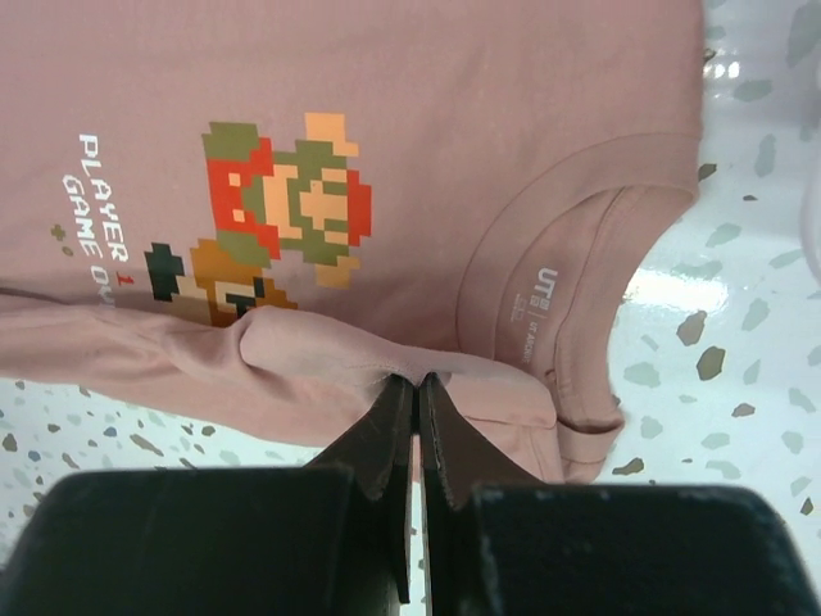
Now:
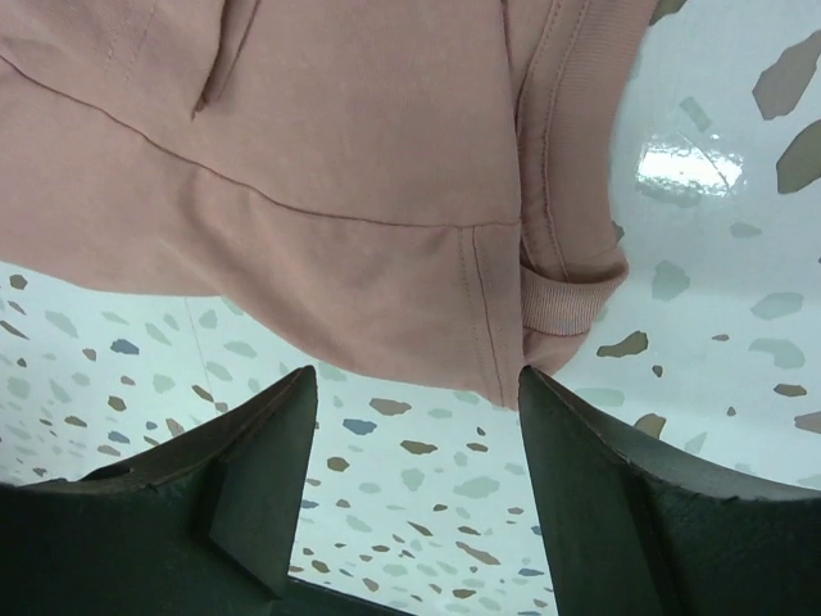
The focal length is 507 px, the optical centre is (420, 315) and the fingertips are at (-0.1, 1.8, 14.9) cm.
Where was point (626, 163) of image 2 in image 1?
[617, 365]
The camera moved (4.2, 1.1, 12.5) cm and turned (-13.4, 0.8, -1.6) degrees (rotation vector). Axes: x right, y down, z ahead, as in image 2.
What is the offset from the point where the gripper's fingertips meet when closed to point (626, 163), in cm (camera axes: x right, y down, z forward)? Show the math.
Same point in image 1: (617, 365)
Lens distortion: small
Corrected for the turn = (617, 365) rotated by (13.4, -0.8, 1.6) degrees = (610, 251)
Parallax in y = 251 - 163 = 88 px
Pixels from centre = 251 - 315 = -64 px
Depth = (focal length × move down - pixels from centre × move ahead) / parallax = (507 × 1.1 - (-64) × 12.5) / 88 = (557.7 - (-800)) / 88 = 1357.7 / 88 = 15.4 cm
Right of the camera = (x - centre x) × depth / focal length = (626 - 420) × 15.4 / 507 = 6.3 cm
Down from the camera = (y - centre y) × depth / focal length = (163 - 315) × 15.4 / 507 = -4.6 cm
From the fingertips = (right, down, depth) - fingertips = (6.3, -4.6, 15.4) - (-0.1, 1.8, 14.9) = (6.4, -6.4, 0.5) cm
Would closing now pinch that exact spot? no
